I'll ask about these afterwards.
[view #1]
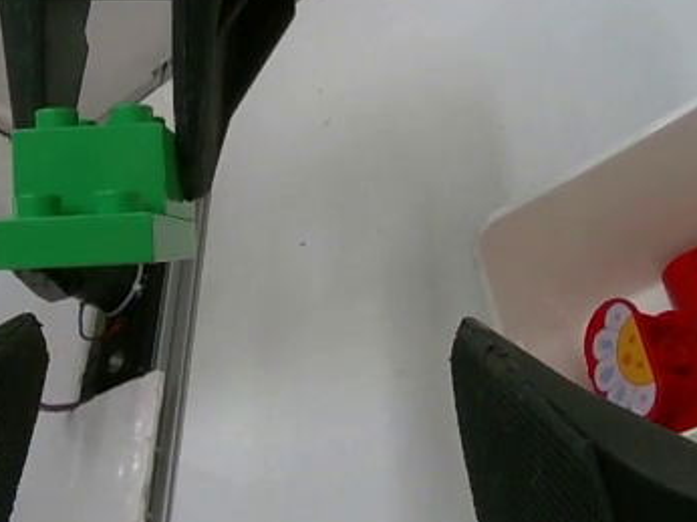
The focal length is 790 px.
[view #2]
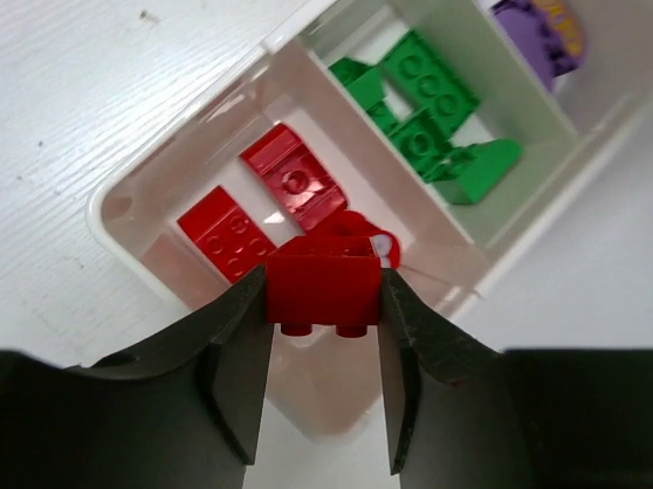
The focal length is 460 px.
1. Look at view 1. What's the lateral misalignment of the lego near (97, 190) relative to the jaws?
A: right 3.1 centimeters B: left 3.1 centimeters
B: left 3.1 centimeters
